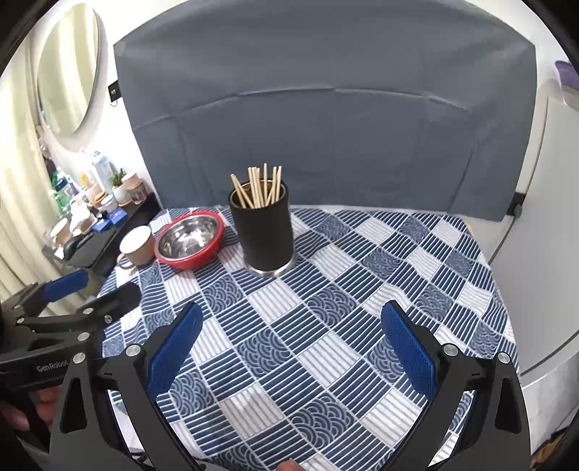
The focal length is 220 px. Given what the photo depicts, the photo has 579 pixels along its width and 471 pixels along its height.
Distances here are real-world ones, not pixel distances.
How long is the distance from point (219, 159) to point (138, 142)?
30.2 cm

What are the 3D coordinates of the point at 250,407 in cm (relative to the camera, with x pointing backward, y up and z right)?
(-26.5, -25.0, -5.7)

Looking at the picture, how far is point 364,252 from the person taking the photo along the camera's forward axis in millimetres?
473

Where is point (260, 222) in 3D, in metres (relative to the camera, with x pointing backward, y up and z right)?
(-0.366, 0.031, -0.045)

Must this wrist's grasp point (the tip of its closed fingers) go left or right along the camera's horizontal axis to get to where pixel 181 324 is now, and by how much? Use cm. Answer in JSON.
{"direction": "left", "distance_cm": 5.2}

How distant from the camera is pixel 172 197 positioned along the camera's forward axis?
2.188 ft

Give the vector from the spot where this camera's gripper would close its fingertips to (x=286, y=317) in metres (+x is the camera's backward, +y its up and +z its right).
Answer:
(-0.251, -0.098, -0.004)

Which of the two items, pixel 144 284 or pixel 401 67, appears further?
pixel 144 284

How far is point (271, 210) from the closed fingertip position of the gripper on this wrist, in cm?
24.7

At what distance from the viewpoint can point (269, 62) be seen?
35.6 centimetres

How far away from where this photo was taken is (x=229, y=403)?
26.9 cm

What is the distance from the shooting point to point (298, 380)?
294 mm

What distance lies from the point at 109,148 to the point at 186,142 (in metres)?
0.366

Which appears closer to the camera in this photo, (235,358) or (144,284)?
(235,358)

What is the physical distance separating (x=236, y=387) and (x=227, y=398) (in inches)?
0.94

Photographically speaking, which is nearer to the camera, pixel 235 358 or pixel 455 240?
pixel 235 358

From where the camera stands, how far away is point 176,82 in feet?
1.300

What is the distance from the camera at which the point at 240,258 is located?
49.7 cm

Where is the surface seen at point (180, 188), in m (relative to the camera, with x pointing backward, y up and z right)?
(-0.634, 0.168, -0.341)

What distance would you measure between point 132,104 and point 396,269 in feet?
2.703

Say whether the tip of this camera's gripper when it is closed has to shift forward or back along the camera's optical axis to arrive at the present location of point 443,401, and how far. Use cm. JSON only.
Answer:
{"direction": "back", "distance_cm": 8.7}

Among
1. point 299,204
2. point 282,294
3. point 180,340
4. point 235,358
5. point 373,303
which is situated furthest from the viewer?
point 299,204

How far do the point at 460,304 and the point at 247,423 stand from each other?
44.3 centimetres

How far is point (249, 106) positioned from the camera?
435 millimetres

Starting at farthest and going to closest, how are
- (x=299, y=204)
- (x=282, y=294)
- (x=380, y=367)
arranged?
(x=299, y=204)
(x=282, y=294)
(x=380, y=367)

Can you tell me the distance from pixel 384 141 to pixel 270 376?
20.65 inches

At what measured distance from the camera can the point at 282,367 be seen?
0.312 metres
